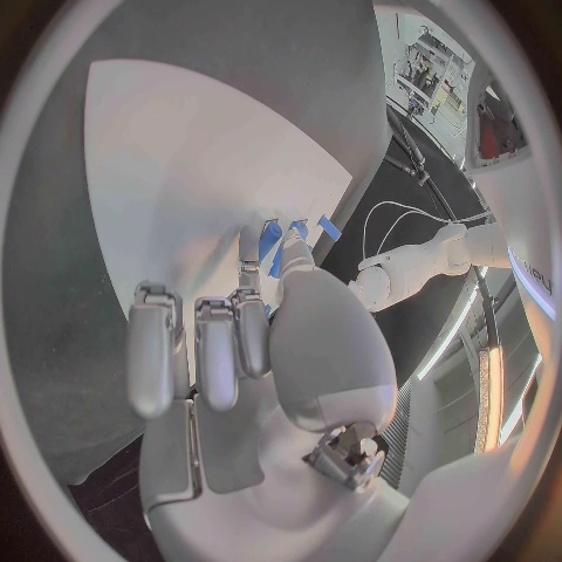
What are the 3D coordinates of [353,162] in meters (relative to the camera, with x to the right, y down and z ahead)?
(0.146, -0.177, 0.243)

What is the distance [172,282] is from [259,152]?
0.094 meters

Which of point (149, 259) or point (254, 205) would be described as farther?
point (254, 205)

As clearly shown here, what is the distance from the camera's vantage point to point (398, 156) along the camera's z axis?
0.490 m

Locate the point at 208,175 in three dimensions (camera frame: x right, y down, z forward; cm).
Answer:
(-3.7, -4.7, 7.6)

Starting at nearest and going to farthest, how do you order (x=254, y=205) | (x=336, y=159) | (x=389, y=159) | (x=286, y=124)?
(x=286, y=124)
(x=254, y=205)
(x=336, y=159)
(x=389, y=159)

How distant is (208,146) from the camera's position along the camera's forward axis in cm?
6.6

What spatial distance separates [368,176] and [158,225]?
1.934 feet

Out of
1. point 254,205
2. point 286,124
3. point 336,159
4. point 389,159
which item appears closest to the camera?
point 286,124

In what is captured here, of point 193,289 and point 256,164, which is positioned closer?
point 256,164

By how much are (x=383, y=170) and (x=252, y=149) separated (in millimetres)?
735

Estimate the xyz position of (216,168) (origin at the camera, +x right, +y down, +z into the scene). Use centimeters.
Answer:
(-3.3, -5.0, 7.7)

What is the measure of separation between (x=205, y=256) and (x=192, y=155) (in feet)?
0.208

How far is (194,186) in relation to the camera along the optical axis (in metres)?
0.074

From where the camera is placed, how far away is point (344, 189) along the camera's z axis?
0.973 feet

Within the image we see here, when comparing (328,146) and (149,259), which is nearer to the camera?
(149,259)

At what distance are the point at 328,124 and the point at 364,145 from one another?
18.6 cm

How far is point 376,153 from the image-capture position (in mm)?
354

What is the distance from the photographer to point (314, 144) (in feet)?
0.431

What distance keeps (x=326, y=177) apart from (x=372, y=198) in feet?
1.891

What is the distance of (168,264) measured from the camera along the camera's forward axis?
0.088 metres

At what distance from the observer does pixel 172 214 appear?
0.073m

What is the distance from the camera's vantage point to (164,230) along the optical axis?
0.240 ft
